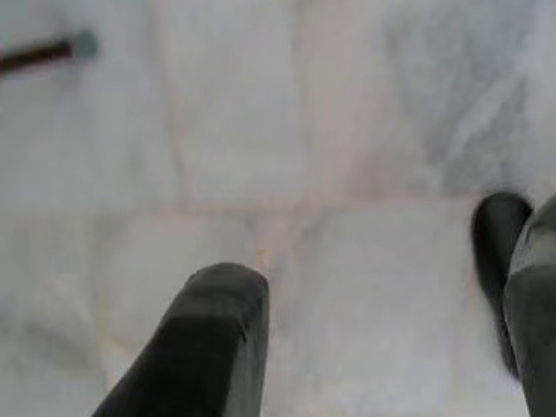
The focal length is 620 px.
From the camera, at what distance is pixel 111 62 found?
670 millimetres

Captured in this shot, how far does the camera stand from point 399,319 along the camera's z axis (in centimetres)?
61.1

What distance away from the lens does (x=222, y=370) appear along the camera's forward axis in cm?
6.7

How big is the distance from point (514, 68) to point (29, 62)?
46.6cm

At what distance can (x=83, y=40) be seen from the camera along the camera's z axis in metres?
0.676

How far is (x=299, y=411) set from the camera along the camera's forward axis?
0.641 meters

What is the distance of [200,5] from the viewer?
64.5cm

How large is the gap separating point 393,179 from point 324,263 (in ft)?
0.367

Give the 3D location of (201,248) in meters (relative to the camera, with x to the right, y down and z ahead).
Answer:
(-0.079, 0.042, 0.655)

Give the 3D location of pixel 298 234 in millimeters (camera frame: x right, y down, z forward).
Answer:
(22, 27, 631)

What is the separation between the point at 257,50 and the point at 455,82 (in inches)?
7.92

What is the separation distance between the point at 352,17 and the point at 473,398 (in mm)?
403

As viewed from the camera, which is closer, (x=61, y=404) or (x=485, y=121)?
(x=485, y=121)

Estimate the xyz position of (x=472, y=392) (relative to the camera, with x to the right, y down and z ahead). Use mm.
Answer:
(198, 188, 598)

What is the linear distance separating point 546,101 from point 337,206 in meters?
0.227

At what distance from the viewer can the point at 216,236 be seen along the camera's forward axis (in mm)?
650

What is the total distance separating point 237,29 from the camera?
0.637m

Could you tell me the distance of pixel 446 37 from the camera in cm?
59.1

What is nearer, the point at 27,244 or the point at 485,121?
the point at 485,121

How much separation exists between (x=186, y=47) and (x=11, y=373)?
1.420 feet
